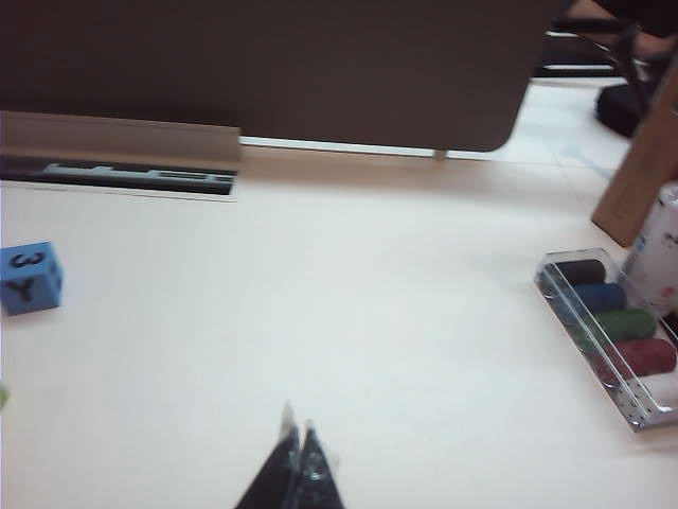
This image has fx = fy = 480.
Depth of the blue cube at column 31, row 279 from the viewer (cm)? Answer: 48.2
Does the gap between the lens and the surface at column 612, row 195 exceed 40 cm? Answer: Yes.
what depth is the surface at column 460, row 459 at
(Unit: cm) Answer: 41.8
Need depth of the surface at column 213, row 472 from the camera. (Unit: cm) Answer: 39.6
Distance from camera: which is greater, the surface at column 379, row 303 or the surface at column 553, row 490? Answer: surface at column 379, row 303
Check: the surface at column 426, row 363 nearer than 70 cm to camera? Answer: Yes.
